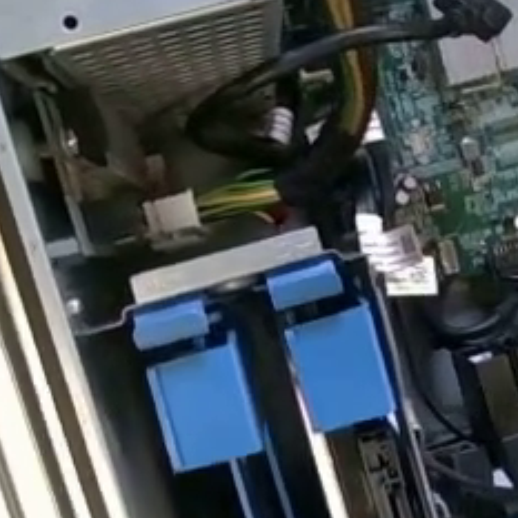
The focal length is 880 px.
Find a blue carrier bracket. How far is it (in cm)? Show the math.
Location: (332, 330)
Edge pixels: (308, 263), (358, 422)
Apparent size = sqrt((358 - 308)^2 + (422 - 263)^2) = 167 px
True size: about 4.0 cm
Distance from the camera = focal length * true size / apparent size = 880 * 4.0 / 167 = 21.1 cm
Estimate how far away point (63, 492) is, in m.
0.363
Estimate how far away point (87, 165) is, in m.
0.223
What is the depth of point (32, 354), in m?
0.356
